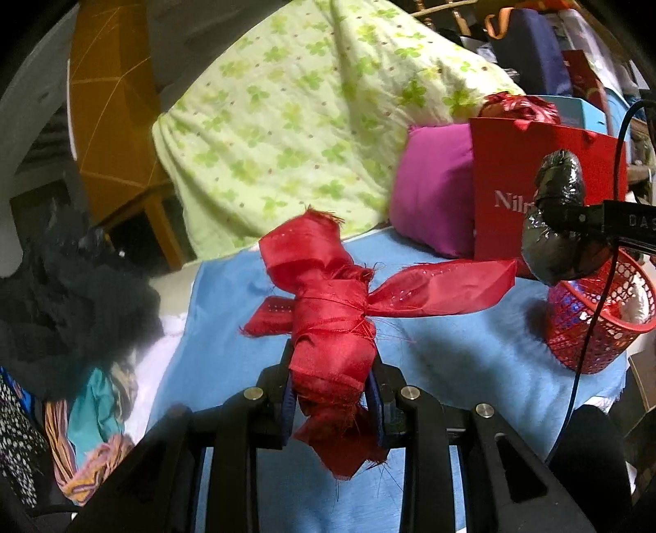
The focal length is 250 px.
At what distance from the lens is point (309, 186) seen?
0.994m

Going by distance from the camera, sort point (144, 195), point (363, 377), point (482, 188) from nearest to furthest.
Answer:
point (363, 377) < point (482, 188) < point (144, 195)

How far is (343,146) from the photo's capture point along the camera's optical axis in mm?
970

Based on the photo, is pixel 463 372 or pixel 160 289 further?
pixel 160 289

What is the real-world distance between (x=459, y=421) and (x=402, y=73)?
0.933m

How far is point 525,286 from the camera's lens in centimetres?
39.5

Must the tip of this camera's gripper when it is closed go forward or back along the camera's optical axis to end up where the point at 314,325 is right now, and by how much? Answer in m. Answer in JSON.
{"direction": "back", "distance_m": 0.035}

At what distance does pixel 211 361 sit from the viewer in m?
0.478

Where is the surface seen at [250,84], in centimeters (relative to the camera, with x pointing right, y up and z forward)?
(-34.1, 87.0, 82.5)

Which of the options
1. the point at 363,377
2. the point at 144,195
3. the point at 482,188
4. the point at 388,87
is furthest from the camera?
the point at 144,195

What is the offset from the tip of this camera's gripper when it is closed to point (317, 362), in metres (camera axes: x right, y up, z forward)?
(-0.004, 0.005, -0.043)

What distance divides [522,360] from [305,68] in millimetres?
1247

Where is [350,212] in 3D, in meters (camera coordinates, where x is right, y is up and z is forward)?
(0.089, 0.269, 0.958)

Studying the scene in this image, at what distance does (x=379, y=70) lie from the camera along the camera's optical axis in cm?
64.7

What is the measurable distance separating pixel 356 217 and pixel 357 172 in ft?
0.711

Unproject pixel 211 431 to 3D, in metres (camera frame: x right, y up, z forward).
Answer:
(-0.036, -0.046, 0.061)

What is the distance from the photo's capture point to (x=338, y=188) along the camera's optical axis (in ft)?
3.226

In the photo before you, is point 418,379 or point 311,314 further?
point 418,379

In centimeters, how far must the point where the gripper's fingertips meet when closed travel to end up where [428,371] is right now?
25.7

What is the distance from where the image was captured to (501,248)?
42.3 centimetres

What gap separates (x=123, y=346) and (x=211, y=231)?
27.25 inches

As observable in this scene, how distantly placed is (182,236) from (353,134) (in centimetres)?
88.7

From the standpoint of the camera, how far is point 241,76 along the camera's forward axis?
801 millimetres

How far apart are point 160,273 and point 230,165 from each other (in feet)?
1.854

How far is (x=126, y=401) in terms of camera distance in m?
0.384

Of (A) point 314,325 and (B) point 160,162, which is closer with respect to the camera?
(A) point 314,325

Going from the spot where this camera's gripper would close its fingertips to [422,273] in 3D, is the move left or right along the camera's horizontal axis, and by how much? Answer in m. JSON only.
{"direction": "right", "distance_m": 0.047}
